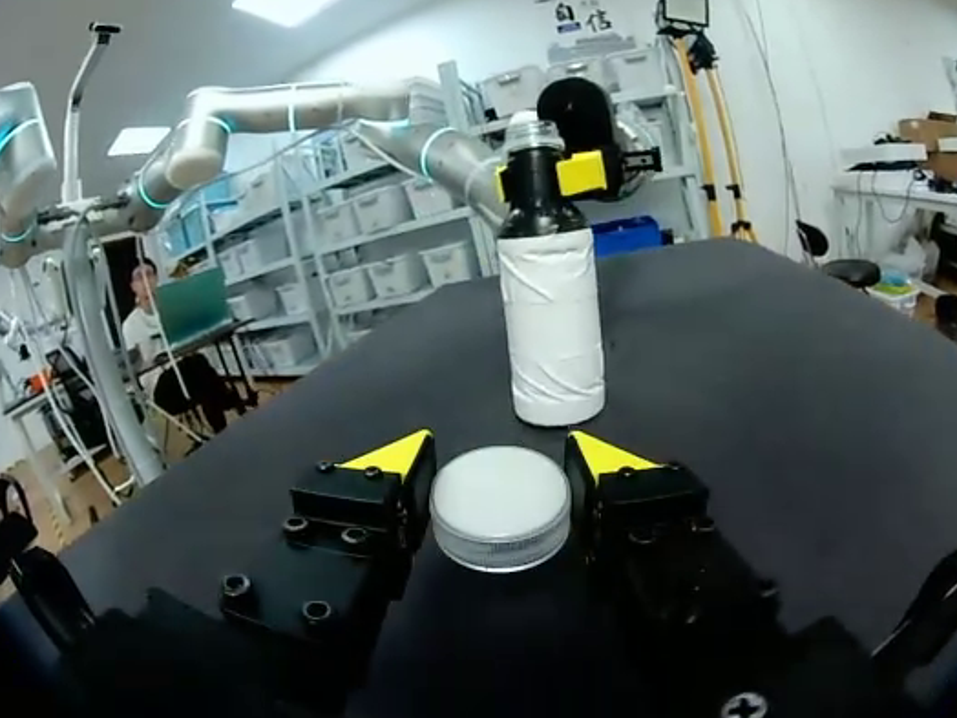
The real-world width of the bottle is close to 5.8 centimetres.
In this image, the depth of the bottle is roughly 22.0 centimetres.
